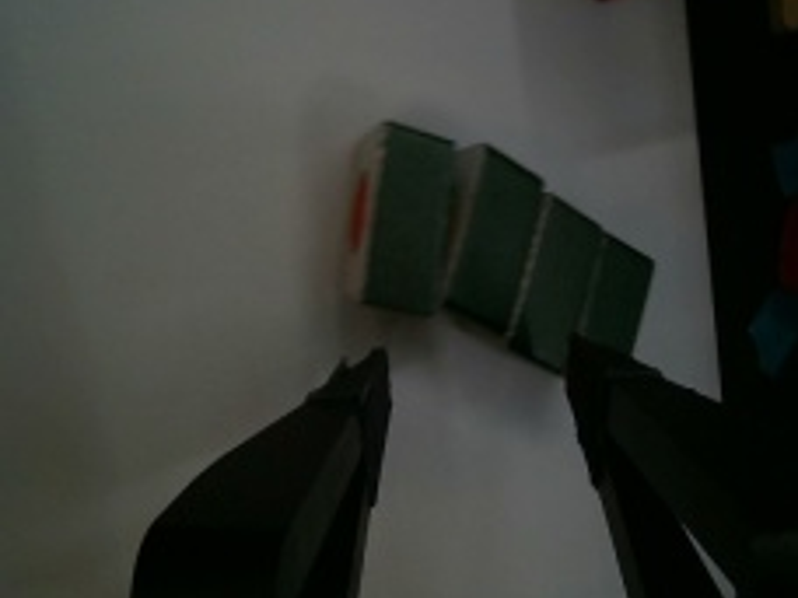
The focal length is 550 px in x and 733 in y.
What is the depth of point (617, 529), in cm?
12.0
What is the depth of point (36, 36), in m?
0.14
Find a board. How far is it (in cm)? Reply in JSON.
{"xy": [211, 68], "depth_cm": 15.4}
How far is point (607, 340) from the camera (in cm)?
17.2
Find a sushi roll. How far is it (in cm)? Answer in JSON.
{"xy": [509, 250], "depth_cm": 15.8}
